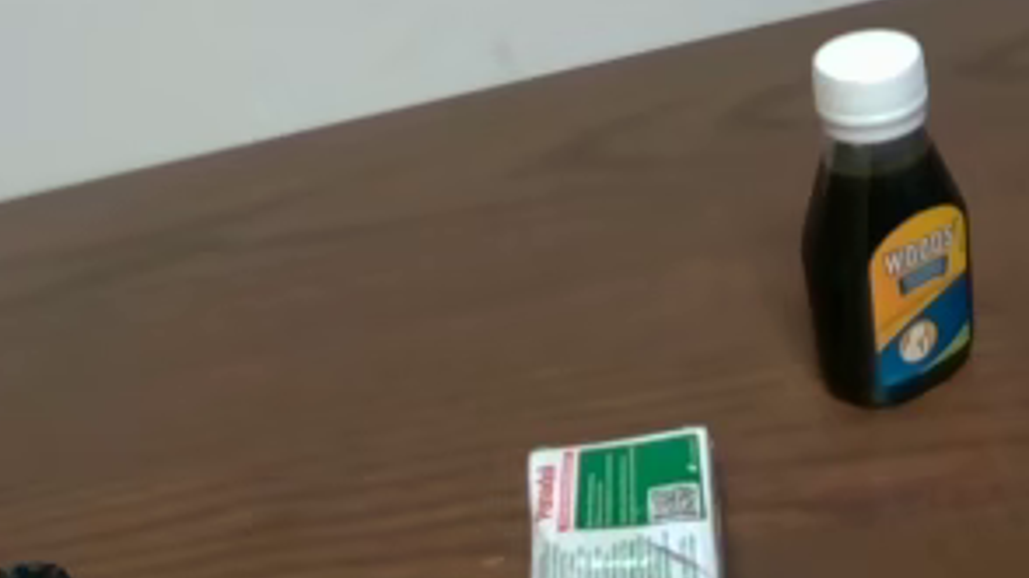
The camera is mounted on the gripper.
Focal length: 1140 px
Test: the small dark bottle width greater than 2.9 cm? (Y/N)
Y
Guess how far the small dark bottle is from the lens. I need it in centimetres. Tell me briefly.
Around 31.5 cm.
